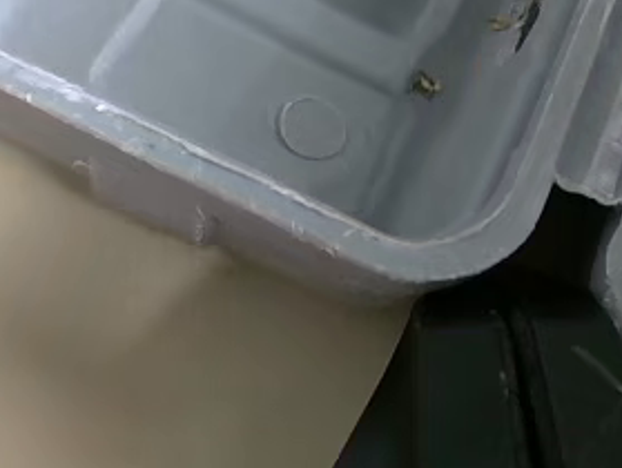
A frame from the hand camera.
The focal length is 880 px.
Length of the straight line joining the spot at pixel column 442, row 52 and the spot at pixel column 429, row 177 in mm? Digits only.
22
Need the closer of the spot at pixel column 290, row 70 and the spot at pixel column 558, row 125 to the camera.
spot at pixel column 558, row 125
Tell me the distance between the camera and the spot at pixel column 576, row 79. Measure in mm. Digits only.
84
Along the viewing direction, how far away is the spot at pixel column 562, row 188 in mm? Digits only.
80
